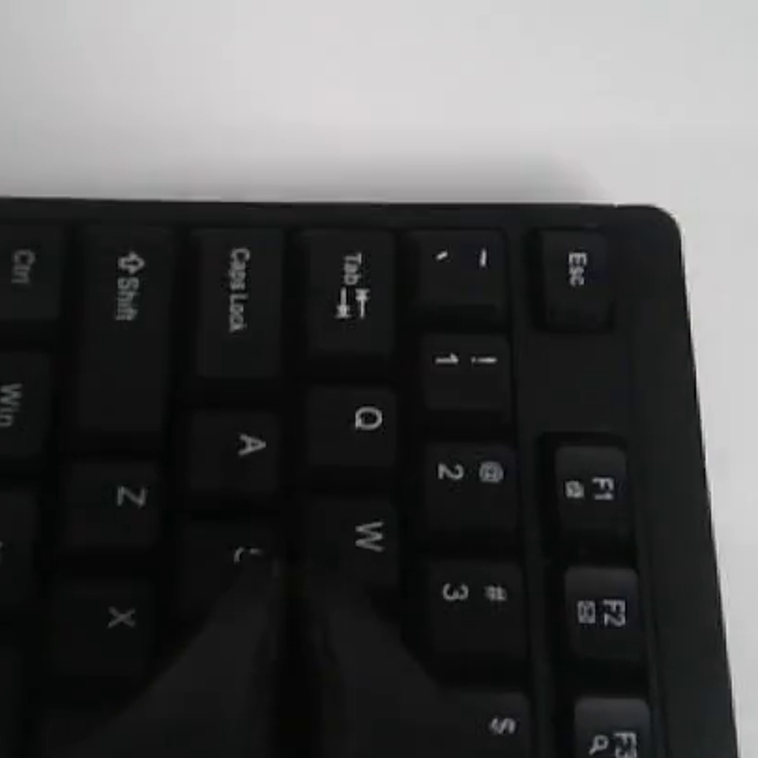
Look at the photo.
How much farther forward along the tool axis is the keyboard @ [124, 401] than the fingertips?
approx. 41 millimetres
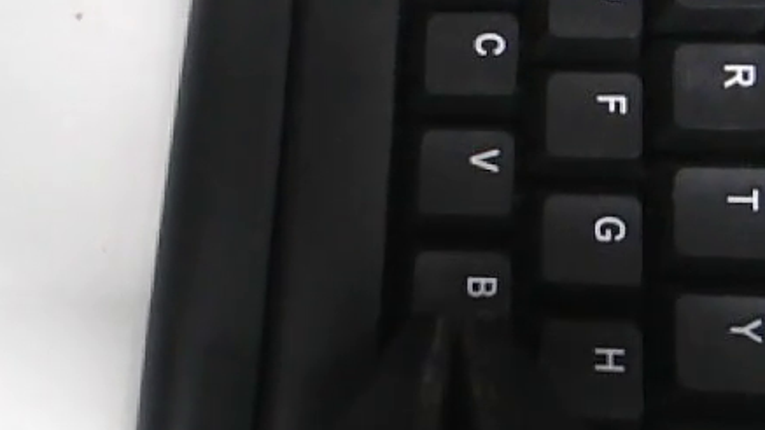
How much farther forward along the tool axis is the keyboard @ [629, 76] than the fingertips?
approx. 29 millimetres
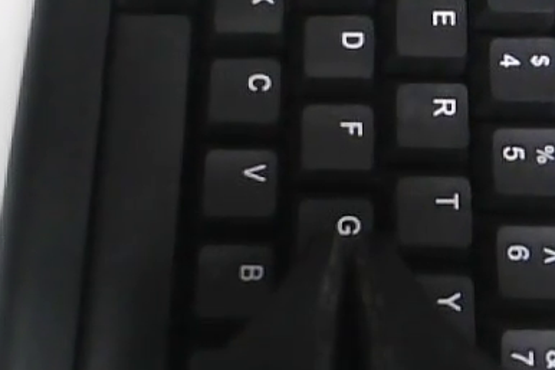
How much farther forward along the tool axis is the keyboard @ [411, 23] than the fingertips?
approx. 44 millimetres
